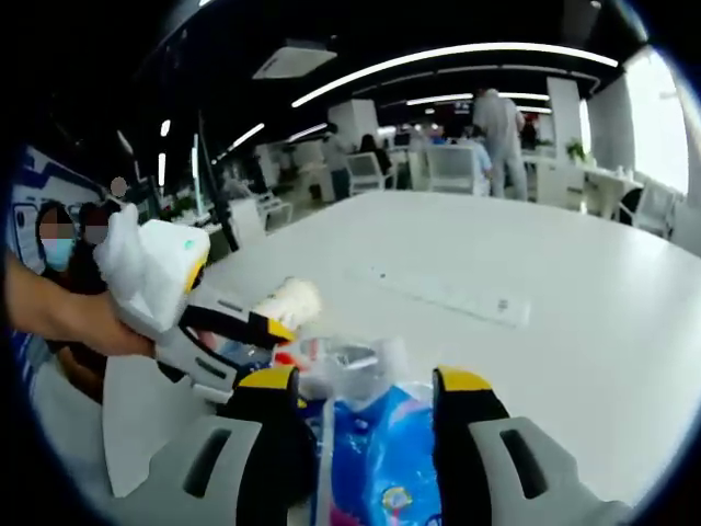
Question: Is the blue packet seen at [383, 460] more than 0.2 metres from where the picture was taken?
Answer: no

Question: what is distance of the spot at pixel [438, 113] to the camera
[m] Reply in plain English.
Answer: The image puts the spot at pixel [438, 113] at a depth of 2.585 metres.

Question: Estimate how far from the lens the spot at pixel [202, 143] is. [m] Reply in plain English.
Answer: The depth of the spot at pixel [202, 143] is 0.551 metres.

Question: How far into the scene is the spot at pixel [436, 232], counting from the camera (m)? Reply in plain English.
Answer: Relative to the camera, the spot at pixel [436, 232] sits at a depth of 0.503 metres.

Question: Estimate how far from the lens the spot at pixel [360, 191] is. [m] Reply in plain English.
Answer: The camera depth at the spot at pixel [360, 191] is 2.736 metres.

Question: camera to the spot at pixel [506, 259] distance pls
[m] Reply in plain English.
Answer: The image puts the spot at pixel [506, 259] at a depth of 0.357 metres.

